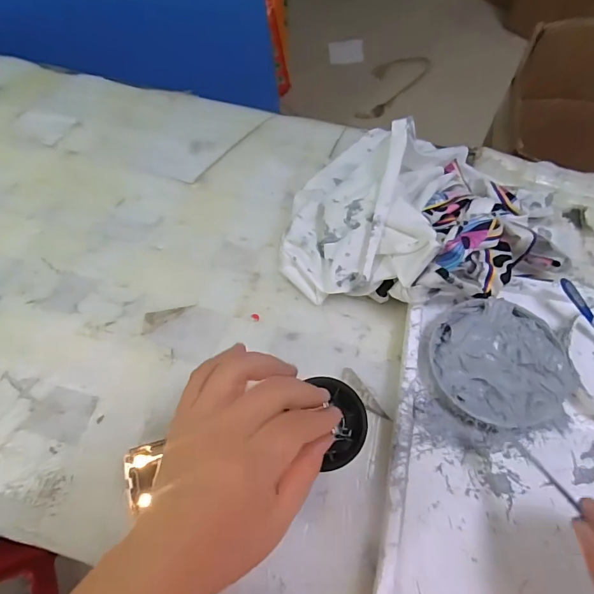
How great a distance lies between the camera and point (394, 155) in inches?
13.59

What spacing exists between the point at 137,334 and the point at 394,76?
4.984 feet

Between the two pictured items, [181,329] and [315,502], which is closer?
[315,502]

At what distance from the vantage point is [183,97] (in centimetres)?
47.4

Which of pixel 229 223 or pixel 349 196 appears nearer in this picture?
pixel 349 196

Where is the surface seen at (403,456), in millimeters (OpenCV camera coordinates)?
(74, 112, 297)

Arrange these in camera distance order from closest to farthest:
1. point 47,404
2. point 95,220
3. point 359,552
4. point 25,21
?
point 359,552 → point 47,404 → point 95,220 → point 25,21

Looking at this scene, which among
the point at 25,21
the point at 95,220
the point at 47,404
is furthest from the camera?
the point at 25,21

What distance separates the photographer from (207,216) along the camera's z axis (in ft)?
1.345

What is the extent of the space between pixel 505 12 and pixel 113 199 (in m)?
1.707

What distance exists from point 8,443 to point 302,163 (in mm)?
352

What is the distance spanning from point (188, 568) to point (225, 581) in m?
0.022

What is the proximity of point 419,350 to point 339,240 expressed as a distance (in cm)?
11.2

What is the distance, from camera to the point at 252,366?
9.83 inches

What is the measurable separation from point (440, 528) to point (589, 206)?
33.6cm

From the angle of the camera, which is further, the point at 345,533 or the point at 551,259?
the point at 551,259

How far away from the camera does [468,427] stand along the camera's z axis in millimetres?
309

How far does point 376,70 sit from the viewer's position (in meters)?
1.518

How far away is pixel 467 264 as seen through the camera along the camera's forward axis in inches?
13.68

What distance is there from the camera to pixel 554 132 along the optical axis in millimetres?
855

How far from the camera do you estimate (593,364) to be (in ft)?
1.075

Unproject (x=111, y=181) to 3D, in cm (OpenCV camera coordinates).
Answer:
(-18.7, -11.7, 42.7)

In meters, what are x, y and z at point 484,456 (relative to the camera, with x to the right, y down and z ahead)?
(0.134, 0.114, 0.301)
